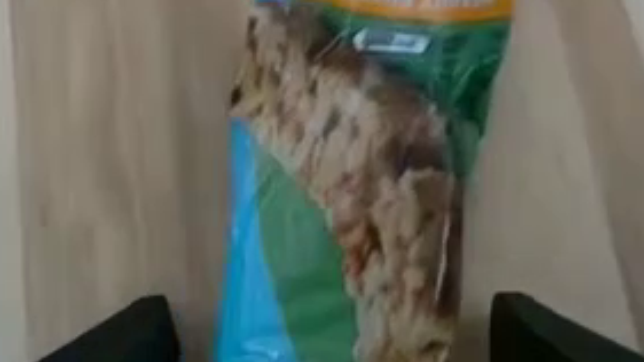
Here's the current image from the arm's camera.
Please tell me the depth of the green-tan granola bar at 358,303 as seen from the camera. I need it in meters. 0.087
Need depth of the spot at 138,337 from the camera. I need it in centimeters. 8.8
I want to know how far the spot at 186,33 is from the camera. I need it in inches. 4.1
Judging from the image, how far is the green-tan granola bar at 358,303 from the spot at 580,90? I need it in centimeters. 4.5
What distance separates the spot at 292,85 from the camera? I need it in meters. 0.092
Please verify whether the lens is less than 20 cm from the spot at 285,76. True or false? True.
